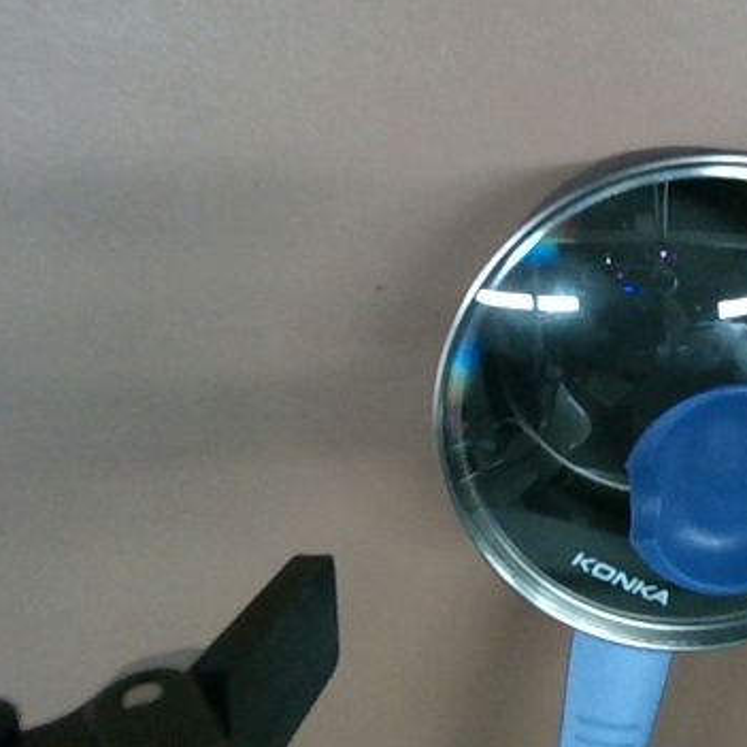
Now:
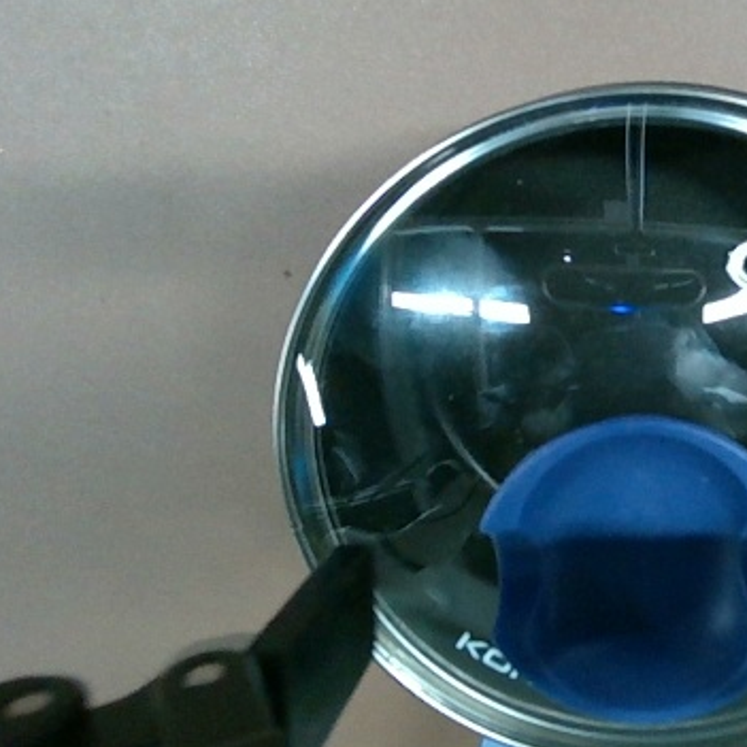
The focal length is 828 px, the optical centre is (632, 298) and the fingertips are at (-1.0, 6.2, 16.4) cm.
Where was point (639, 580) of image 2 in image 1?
[728, 495]
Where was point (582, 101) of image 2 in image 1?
[653, 169]
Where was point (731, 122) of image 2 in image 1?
out of view
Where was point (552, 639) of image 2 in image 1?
[669, 541]
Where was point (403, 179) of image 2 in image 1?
[527, 231]
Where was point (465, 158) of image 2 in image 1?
[568, 213]
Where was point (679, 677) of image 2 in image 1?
out of view
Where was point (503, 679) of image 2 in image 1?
[600, 586]
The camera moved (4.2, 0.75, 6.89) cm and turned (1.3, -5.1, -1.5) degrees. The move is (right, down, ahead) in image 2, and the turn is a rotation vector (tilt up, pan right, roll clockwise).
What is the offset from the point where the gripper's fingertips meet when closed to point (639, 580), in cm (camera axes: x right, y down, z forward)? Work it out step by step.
In image 1: (728, 495)
Lens distortion: small
Corrected for the turn = (728, 495) rotated by (-1.3, 5.1, 1.5) degrees = (799, 521)
Shift in x = 799 - 639 = 160 px
Pixels from centre = 799 - 632 = 167 px
Depth = (focal length * move right - pixels from centre * move ahead) / shift = (828 * 4.2 - 167 * 6.89) / 160 = (3477.6 - 1150.63) / 160 = 2326.97 / 160 = 14.5 cm
Right of the camera = (x - centre x) * depth / focal length = (639 - 632) * 14.5 / 828 = 0.1 cm
Down from the camera = (y - centre y) * depth / focal length = (580 - 298) * 14.5 / 828 = 4.9 cm
From the fingertips = (right, down, depth) - fingertips = (0.1, 4.9, 14.5) - (-1.0, 6.2, 16.4) = (1.1, -1.3, -1.9) cm
Between the fingers? maybe
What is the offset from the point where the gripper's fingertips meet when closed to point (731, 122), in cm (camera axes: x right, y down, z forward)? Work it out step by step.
In image 1: out of view, so can't triangulate
Depth by eye ≈ 17.7 cm
Right of the camera = (x - centre x) * depth / focal length = (731 - 632) * 17.7 / 828 = 2.1 cm
Down from the camera = (y - centre y) * depth / focal length = (122 - 298) * 17.7 / 828 = -3.8 cm
From the fingertips = (right, down, depth) - fingertips = (2.1, -3.8, 17.7) - (-1.0, 6.2, 16.4) = (3.1, -10.0, 1.3) cm
Between the fingers? no
